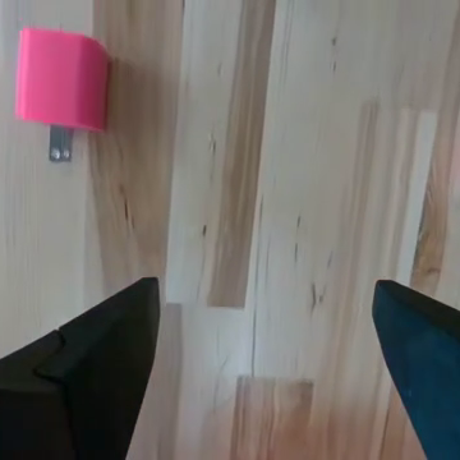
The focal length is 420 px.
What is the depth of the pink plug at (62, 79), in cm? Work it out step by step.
Physical span ≈ 5.6 cm
Opposite edges: (58, 161), (65, 31)
Apparent span = √((65 − 58)² + (161 − 31)²) = 130 px
Depth = focal length × physical span ÷ apparent span = 420 × 5.6 ÷ 130 = 18.1 cm
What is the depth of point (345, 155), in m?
0.212
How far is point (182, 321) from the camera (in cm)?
22.7
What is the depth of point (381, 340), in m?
0.103
